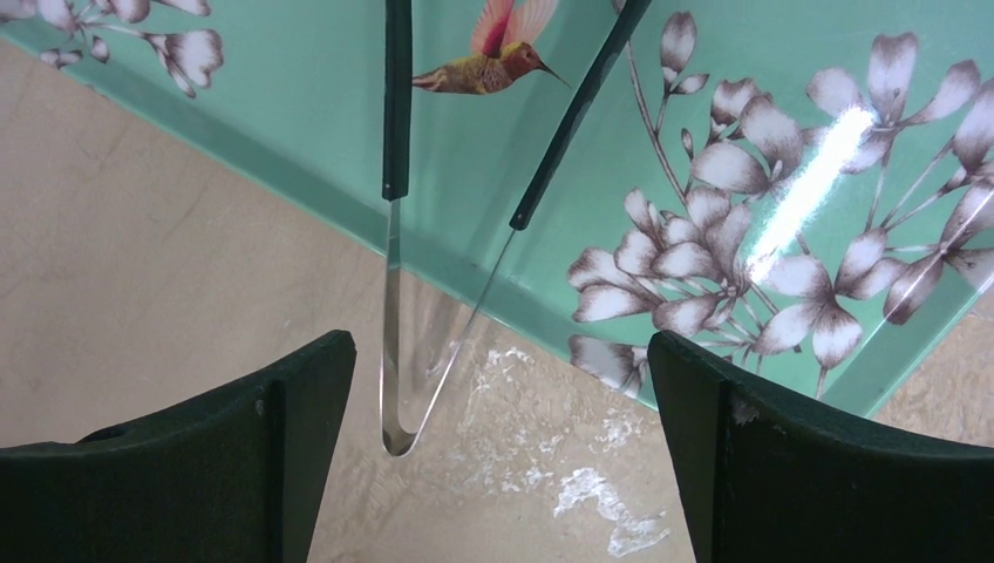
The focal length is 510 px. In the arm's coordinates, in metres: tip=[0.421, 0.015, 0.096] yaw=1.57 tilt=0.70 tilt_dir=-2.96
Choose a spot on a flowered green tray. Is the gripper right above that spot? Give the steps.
Flowered green tray: pixel (293, 94)
Going straight down, the gripper lands at: (530, 289)
Gap right in the picture: about -0.100 m
Gap up in the picture: about 0.084 m
Picture right, in the arm's axes = (cos(yaw), sin(yaw)) = (cos(1.57), sin(1.57)) = (0.001, 1.000)
Picture up, in the arm's axes = (-sin(yaw), cos(yaw)) = (-1.000, 0.001)
Move = gap right * picture right + gap up * picture up = -0.100 * (0.001, 1.000) + 0.084 * (-1.000, 0.001) = (-0.084, -0.100) m
New position = tip + move = (0.421, 0.015) + (-0.084, -0.100) = (0.337, -0.085) m
Length of the move = sqrt((-0.084)^2 + (-0.100)^2) = 0.131 m
Lined up (within 0.02 m)? 0.131 >= 0.02, so no
